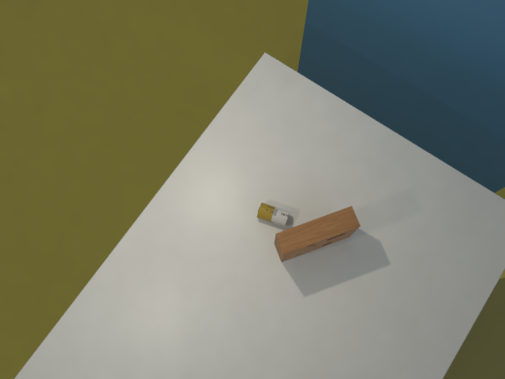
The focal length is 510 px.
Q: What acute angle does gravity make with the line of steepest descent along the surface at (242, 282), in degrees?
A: Roughly 90°
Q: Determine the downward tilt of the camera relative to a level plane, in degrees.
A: Roughly 75°
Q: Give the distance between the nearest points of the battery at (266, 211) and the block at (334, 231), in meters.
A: Roughly 0.02 meters
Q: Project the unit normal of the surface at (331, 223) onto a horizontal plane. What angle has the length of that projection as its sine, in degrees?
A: Roughly 0°
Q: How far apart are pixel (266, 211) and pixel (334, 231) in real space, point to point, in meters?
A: Roughly 0.16 meters
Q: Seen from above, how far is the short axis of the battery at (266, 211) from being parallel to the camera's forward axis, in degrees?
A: Roughly 19°
